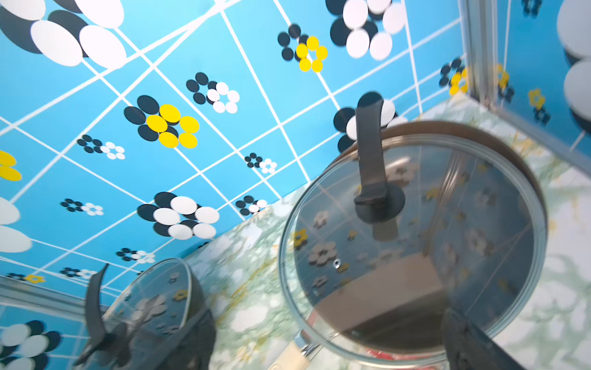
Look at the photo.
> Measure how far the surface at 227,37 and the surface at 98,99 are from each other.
approx 9.7 inches
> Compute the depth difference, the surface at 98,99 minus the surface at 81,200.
That's about -4.8 inches.
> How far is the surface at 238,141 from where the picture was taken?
Around 20.0 inches.
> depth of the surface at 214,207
Roughly 23.9 inches from the viewpoint.
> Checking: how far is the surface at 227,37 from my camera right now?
15.5 inches.
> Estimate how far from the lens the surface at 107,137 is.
Somewhere near 19.0 inches.
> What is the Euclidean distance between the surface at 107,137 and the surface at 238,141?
I get 9.2 inches.
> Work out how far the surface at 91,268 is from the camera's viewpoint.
Estimated at 27.1 inches.
